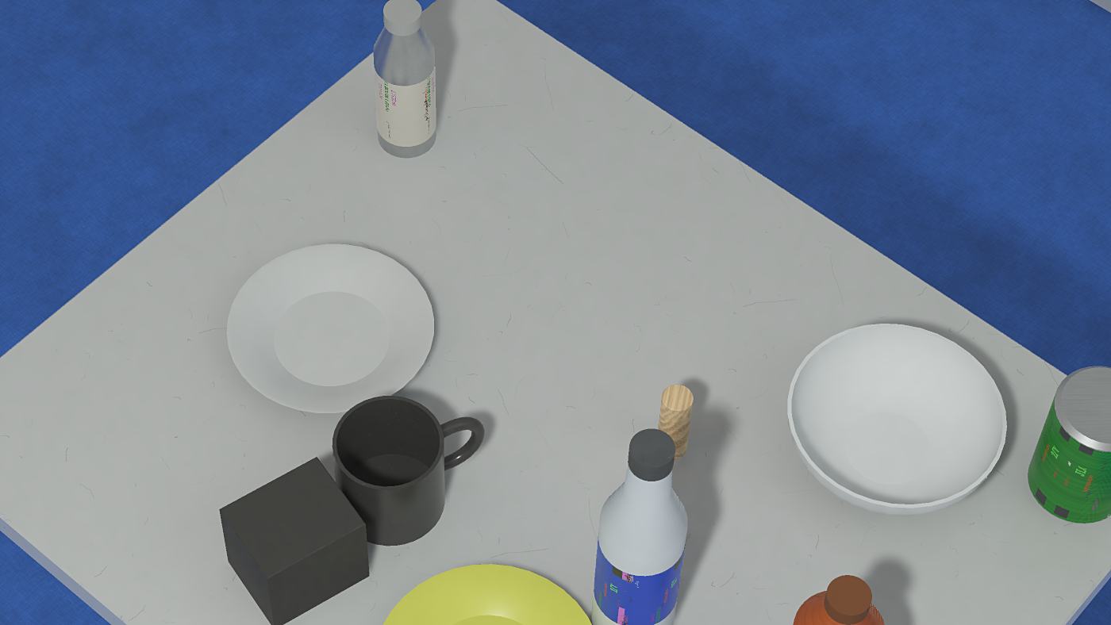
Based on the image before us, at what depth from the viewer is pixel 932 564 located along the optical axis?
1755 millimetres

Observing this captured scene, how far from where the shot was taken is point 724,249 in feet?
6.293

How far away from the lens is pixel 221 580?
1.730m

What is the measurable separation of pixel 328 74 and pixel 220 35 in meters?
0.158

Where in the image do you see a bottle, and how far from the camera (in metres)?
(641, 539), 1.582 metres

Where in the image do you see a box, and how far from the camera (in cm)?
(295, 542), 166.2 cm

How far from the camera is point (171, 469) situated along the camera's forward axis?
5.850 ft

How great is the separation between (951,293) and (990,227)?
0.389ft

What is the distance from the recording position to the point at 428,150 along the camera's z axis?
196.9 centimetres

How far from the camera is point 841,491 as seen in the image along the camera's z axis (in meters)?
1.730

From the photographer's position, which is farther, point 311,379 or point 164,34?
point 164,34

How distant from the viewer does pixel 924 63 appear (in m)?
3.082

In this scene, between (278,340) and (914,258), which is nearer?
(278,340)

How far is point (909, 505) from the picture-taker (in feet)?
5.648

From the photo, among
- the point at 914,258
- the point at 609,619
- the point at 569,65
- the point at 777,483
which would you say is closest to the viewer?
the point at 609,619

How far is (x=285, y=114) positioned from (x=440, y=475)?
4.458ft

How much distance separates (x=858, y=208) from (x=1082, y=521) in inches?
47.37

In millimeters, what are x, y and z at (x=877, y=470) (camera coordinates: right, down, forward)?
(244, 120, 1796)

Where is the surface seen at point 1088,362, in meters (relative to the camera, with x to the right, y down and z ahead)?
(0.633, 0.059, 2.815)
